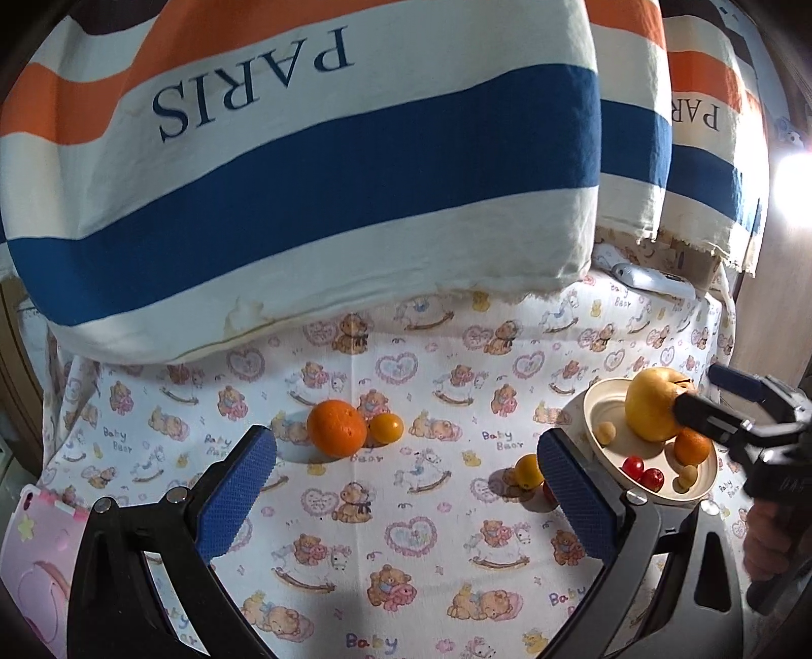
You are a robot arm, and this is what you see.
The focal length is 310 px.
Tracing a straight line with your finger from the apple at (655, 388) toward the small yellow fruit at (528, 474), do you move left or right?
left
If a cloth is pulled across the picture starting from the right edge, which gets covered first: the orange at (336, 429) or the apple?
the apple
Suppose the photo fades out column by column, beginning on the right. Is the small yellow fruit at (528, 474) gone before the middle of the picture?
yes
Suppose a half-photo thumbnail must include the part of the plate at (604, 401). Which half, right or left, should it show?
right
